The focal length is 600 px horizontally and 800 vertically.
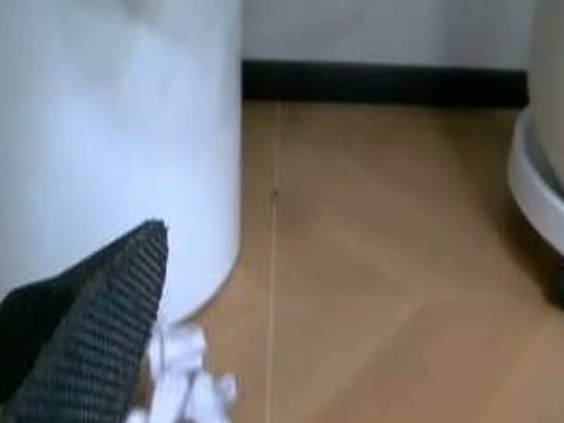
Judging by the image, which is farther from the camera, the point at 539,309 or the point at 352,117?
the point at 352,117

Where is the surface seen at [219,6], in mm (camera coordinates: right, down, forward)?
(-61, -156, 624)

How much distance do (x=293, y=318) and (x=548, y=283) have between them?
34.4 cm

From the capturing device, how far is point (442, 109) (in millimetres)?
1078

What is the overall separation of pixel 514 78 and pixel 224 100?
631 mm

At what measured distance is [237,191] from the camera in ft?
2.492

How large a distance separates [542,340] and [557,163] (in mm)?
167

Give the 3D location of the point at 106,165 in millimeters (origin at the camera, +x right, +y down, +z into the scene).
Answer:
(-166, -33, 602)

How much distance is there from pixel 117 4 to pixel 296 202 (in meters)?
0.391

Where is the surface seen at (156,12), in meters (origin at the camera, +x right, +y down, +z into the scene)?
(-0.113, -0.136, 0.569)

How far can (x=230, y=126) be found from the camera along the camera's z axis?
0.700 m

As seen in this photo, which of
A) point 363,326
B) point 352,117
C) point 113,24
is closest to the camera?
point 113,24

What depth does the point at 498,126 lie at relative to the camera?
104.0 cm

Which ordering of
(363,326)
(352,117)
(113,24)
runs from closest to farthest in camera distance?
(113,24), (363,326), (352,117)

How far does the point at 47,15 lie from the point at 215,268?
294 mm

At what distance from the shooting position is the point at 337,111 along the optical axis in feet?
3.485

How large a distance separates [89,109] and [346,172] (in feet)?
1.495

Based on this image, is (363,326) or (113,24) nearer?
(113,24)

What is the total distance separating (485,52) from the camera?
105.6 cm

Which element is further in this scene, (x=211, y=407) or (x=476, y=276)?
(x=476, y=276)

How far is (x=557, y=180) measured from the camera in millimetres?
749

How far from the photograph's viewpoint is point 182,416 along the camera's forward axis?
59.5 cm

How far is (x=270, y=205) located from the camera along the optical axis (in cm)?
87.4
